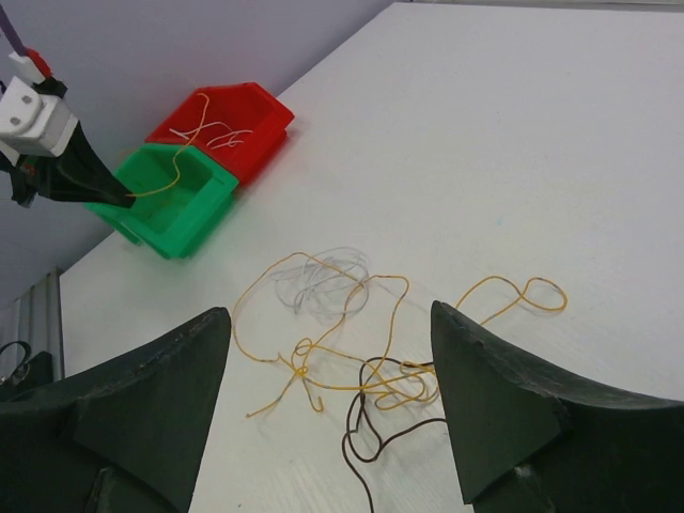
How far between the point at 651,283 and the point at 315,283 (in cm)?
24.8

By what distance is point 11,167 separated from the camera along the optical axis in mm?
365

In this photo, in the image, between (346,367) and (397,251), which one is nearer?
(346,367)

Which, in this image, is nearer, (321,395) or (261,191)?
(321,395)

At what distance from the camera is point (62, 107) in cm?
32.6

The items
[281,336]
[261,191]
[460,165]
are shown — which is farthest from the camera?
[261,191]

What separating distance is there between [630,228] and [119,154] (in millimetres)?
638

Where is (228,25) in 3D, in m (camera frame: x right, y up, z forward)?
(-0.170, 0.343, 0.613)

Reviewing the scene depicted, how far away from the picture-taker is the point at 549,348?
0.26 m

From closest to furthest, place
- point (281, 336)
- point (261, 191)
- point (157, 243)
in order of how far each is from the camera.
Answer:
point (281, 336) < point (157, 243) < point (261, 191)

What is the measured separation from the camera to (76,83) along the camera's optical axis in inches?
21.64

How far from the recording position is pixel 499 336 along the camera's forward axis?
27.9cm

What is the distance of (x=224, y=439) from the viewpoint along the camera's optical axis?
322 mm

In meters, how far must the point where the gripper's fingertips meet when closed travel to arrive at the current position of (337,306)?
0.21

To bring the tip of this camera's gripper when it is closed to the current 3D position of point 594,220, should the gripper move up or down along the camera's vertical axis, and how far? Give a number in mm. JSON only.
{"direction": "up", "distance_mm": 47}

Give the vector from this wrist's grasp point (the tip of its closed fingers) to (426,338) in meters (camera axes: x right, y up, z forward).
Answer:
(0.064, -0.037, 0.152)

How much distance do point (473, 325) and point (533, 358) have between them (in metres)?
0.03

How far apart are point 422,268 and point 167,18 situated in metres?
0.51

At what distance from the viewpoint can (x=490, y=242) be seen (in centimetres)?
32.8

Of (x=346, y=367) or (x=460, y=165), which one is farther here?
(x=460, y=165)

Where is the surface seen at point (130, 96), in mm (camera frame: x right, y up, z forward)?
(-301, 230, 590)

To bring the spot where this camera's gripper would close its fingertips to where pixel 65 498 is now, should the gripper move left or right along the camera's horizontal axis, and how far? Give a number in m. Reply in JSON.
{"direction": "left", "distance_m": 0.038}

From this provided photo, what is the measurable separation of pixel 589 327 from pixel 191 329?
0.24 metres

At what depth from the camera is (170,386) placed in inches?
3.86

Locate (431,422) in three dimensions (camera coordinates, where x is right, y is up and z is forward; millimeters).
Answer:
(55, -102, 264)

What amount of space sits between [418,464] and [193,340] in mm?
191

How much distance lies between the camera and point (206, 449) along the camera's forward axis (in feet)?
1.06
